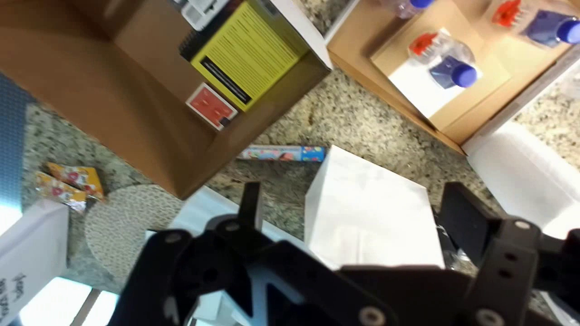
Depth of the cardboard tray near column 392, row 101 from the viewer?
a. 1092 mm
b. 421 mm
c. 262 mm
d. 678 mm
d. 678 mm
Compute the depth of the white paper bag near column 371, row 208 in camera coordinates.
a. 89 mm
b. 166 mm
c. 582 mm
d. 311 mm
c. 582 mm
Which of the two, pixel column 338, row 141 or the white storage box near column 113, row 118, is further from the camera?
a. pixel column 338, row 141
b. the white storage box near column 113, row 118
a. pixel column 338, row 141
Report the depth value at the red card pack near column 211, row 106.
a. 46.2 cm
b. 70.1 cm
b. 70.1 cm
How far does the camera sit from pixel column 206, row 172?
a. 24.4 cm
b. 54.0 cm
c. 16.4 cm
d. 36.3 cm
b. 54.0 cm
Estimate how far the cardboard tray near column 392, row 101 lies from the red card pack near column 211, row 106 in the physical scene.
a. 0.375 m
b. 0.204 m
a. 0.375 m
